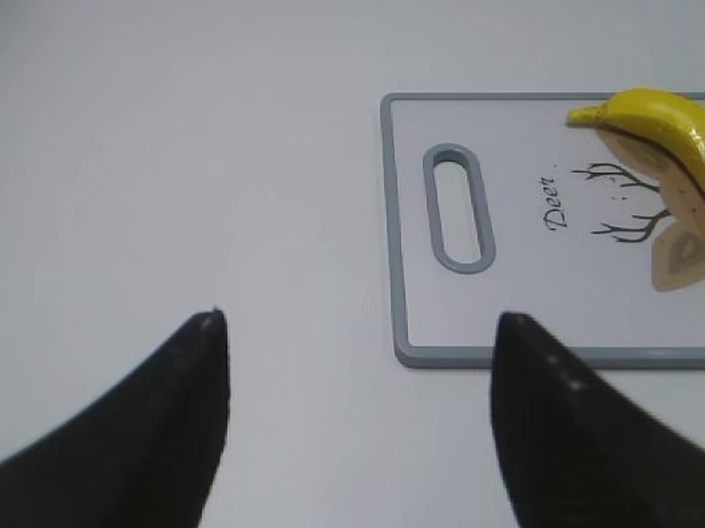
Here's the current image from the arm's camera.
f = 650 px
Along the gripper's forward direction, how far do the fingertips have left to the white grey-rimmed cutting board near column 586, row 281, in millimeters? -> 260 mm
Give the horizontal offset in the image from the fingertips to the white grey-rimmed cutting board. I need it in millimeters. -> right: 144 mm
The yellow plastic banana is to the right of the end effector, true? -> yes
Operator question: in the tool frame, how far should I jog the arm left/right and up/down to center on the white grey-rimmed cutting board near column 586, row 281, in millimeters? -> right: 144 mm and down: 124 mm
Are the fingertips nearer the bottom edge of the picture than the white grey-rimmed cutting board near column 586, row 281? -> yes
